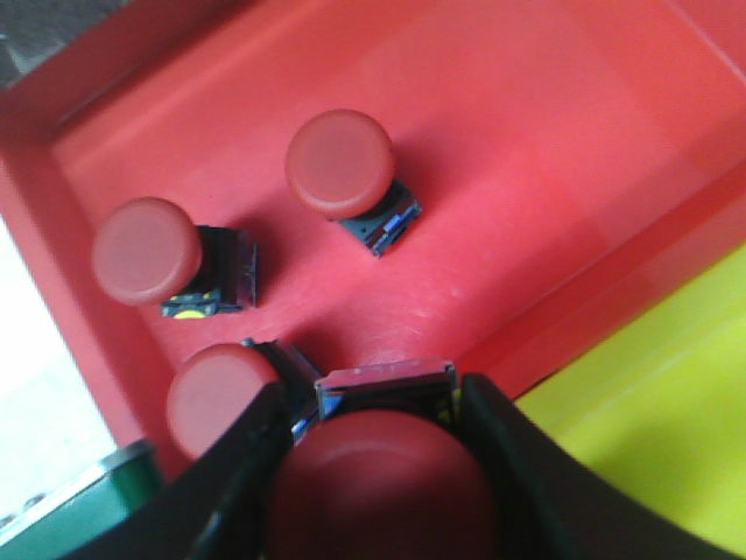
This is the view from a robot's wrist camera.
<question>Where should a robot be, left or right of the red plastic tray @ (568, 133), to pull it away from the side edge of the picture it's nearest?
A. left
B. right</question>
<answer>A. left</answer>
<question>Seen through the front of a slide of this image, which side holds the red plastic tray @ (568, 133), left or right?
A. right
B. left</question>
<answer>A. right</answer>
